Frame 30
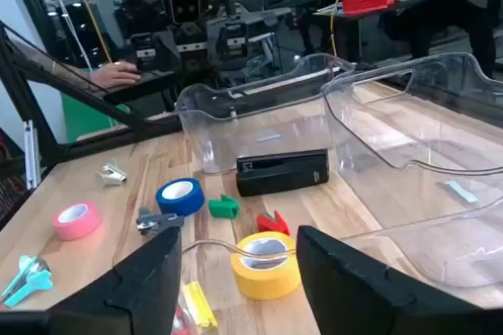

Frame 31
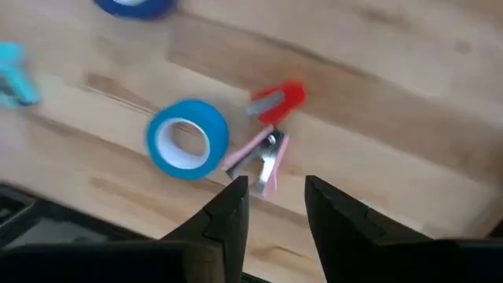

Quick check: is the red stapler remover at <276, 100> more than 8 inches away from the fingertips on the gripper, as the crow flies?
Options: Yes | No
No
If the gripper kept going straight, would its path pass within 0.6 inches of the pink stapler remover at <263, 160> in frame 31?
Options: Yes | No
No
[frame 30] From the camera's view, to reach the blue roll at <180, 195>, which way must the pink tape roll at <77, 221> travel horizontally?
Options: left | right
right
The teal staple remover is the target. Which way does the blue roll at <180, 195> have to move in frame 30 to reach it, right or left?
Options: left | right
left
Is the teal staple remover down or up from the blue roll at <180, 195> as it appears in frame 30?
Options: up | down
down
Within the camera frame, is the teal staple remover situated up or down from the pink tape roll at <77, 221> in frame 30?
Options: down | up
down
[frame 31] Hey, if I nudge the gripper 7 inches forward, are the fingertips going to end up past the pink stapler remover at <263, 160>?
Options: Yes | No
Yes
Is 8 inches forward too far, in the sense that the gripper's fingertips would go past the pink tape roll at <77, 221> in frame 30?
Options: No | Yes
No
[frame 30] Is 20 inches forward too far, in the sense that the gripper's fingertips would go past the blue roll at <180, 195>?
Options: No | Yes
Yes
